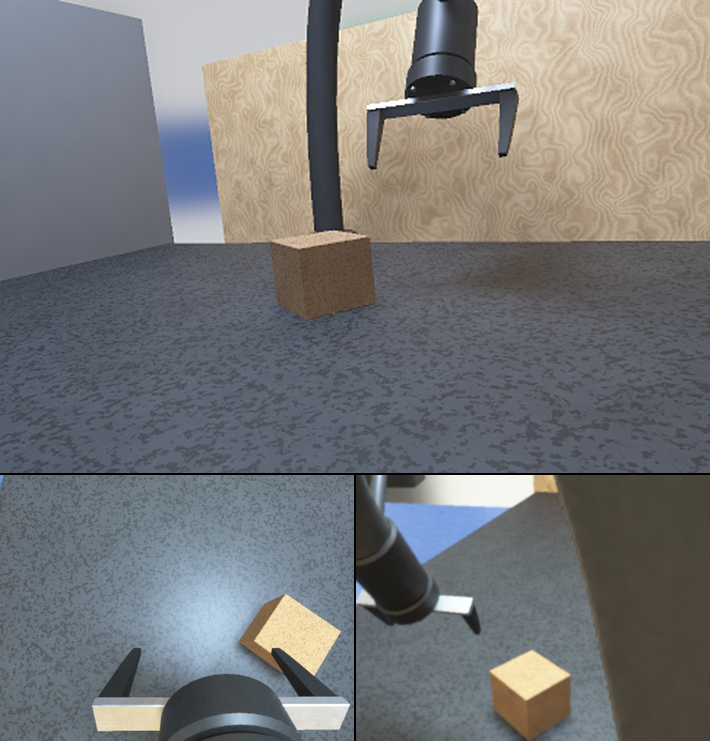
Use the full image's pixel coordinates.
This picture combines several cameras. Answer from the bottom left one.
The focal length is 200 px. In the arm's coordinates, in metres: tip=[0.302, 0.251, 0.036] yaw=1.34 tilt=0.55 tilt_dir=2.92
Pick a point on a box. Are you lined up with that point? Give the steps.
Box: at (290, 633)
Going straight down, the gripper lands at: (196, 646)
Error right in the image ~ 0.104 m
Error up in the image ~ 0.016 m
Image right, in the arm's axes = (cos(yaw), sin(yaw)) = (cos(1.34), sin(1.34)) = (0.229, 0.973)
Image up, in the arm's axes = (-sin(yaw), cos(yaw)) = (-0.973, 0.229)
Move = error right * image right + error up * image up = 0.104 * (0.229, 0.973) + 0.016 * (-0.973, 0.229) = (0.008, 0.105) m
Target = tip + move = (0.302, 0.251) + (0.008, 0.105) = (0.310, 0.356) m
Length of the move = sqrt(0.008**2 + 0.105**2) = 0.105 m
Lined up (within 0.02 m)? 0.105 >= 0.02, so no
